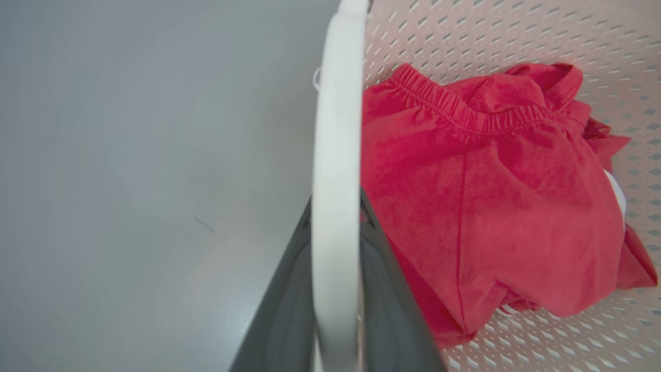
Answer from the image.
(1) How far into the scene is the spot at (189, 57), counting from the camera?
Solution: 8.2 in
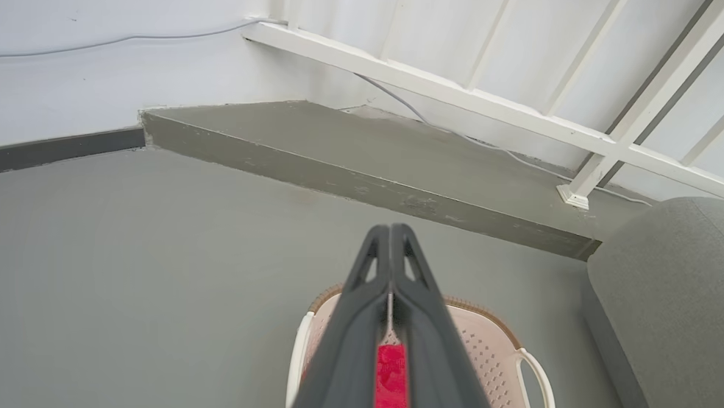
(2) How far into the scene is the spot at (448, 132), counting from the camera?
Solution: 39.8 in
